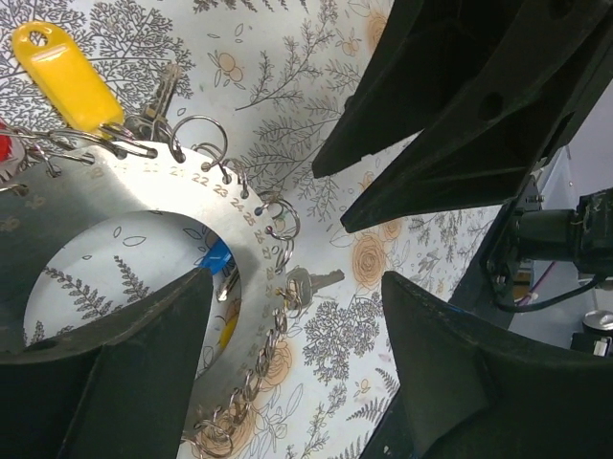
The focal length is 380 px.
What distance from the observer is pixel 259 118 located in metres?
0.214

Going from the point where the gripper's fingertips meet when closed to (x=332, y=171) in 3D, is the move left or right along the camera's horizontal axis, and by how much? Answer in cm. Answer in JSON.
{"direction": "right", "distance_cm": 1.9}

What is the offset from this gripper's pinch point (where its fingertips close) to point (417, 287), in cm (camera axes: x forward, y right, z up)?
(-2.8, 3.9, 0.0)

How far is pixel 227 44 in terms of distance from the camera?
0.658 feet

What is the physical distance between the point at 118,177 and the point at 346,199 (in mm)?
160

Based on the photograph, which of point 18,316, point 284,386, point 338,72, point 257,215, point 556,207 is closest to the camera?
point 18,316

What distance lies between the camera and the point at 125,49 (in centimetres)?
16.6

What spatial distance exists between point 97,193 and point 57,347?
7.8cm

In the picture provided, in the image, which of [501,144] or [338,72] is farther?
[338,72]

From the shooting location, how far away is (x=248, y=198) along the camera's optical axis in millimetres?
175

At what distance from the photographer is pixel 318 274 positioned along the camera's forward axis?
0.245 meters

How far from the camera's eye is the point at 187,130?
0.607 ft

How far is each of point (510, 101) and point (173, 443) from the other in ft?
0.478

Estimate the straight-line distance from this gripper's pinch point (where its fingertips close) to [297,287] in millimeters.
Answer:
82

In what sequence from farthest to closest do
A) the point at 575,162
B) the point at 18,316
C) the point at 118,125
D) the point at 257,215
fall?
the point at 575,162 → the point at 257,215 → the point at 118,125 → the point at 18,316

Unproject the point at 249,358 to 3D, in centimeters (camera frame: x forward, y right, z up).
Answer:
(19.3, -2.5, -6.4)

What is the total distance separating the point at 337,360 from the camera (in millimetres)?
256

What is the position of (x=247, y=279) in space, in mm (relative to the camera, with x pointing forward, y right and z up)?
(183, -25, -23)

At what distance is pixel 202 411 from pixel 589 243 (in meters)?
0.407

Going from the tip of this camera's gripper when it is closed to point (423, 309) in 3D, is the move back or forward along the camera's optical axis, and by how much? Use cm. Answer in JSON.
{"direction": "back", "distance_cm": 4.9}

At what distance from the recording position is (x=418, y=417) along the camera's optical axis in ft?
0.340

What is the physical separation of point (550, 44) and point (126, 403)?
14.2 centimetres

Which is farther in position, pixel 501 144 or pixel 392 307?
pixel 501 144

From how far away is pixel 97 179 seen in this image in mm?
134

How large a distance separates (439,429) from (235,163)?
15.8 cm

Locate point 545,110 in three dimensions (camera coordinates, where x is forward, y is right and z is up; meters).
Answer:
(0.131, 0.087, 0.043)
